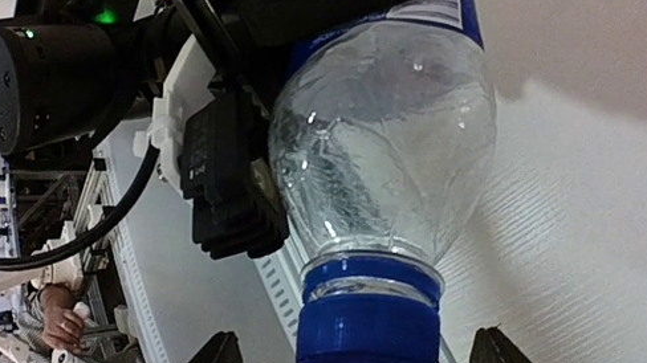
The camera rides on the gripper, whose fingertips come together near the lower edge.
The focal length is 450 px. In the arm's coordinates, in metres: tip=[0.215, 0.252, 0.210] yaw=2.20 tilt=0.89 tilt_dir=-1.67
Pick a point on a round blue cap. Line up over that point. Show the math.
Round blue cap: at (365, 342)
Going straight down, the gripper lands at: (356, 356)
Gap right in the picture ≈ 0.015 m
Gap up in the picture ≈ 0.011 m
Picture right, in the arm's axes = (cos(yaw), sin(yaw)) = (cos(2.20), sin(2.20)) = (-0.589, 0.808)
Picture up, in the arm's axes = (-sin(yaw), cos(yaw)) = (-0.808, -0.589)
Move = gap right × picture right + gap up × picture up = 0.015 × (-0.589, 0.808) + 0.011 × (-0.808, -0.589) = (-0.018, 0.006) m
Target = tip + move = (0.215, 0.252) + (-0.018, 0.006) = (0.197, 0.258) m
Distance to move = √((-0.018)² + 0.006²) = 0.019 m
Lined up to begin with (within 0.02 m)? 0.019 < 0.02, so yes
